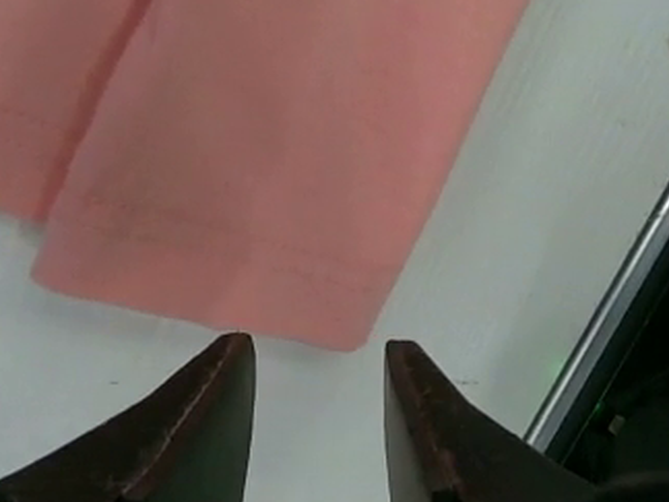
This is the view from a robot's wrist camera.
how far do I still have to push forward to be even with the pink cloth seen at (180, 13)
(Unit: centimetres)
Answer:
~8.2 centimetres
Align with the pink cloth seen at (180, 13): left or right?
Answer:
left
